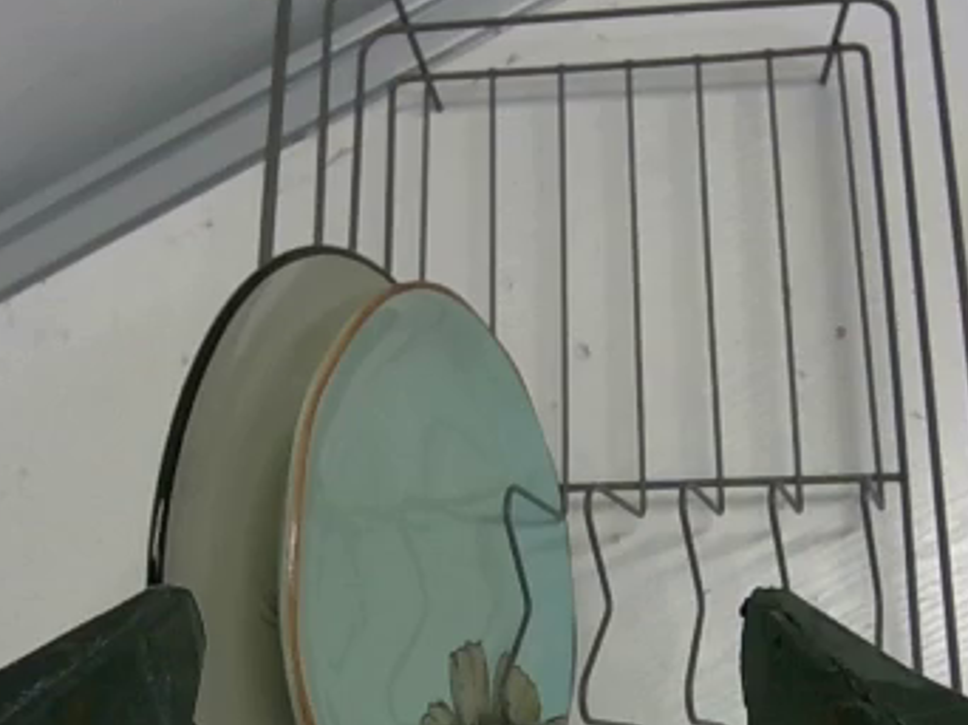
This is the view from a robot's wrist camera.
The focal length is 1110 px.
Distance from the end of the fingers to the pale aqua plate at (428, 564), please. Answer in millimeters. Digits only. 189
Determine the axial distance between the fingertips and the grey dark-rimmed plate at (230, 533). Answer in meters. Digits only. 0.076
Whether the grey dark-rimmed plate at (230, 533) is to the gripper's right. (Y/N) N
